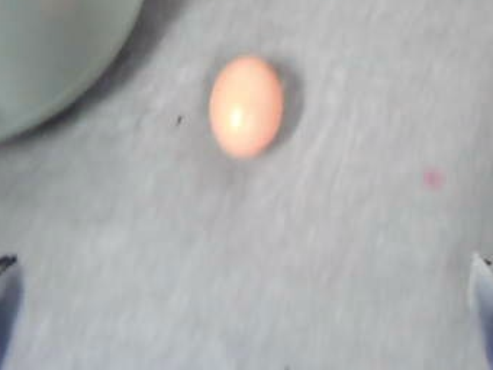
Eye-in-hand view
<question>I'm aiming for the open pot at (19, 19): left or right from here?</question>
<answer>Left.</answer>
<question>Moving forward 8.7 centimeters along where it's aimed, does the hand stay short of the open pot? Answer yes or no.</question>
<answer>Yes.</answer>
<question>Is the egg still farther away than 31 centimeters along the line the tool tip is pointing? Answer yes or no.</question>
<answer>No.</answer>
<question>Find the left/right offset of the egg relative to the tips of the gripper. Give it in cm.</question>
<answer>0.7 centimeters to the left.</answer>
